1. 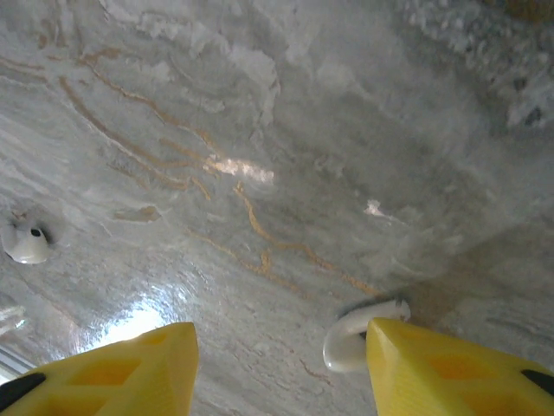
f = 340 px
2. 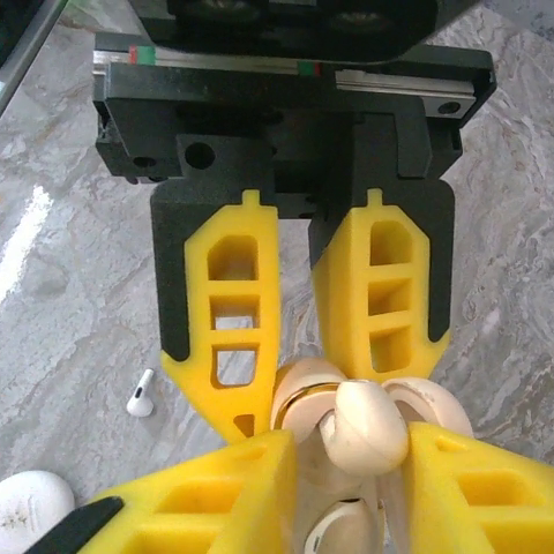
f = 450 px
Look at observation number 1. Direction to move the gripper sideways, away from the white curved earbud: right.
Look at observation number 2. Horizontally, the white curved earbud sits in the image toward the right.
